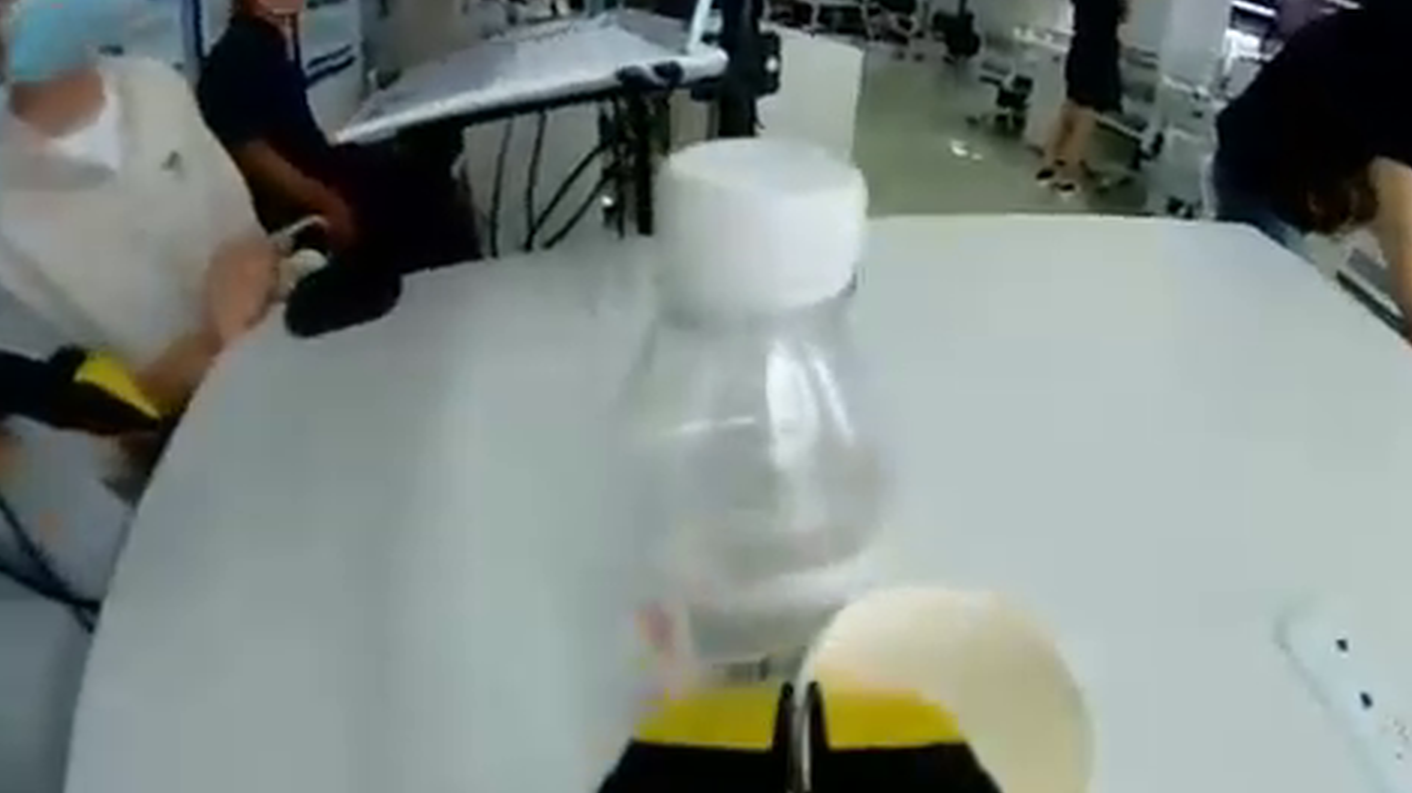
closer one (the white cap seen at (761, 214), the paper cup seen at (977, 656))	the white cap
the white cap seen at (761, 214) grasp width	1.2 inches
